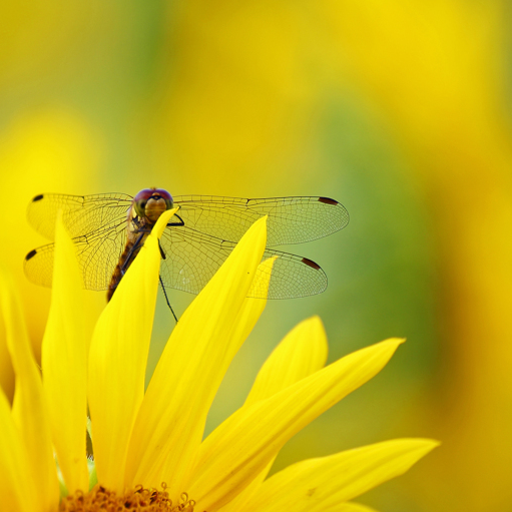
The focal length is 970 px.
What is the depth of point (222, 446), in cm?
20.0
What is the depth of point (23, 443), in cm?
18.3
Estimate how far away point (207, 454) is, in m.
0.203
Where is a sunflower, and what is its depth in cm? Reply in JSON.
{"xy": [137, 436], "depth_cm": 20.4}
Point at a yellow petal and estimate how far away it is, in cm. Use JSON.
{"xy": [67, 363], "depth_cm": 18.8}
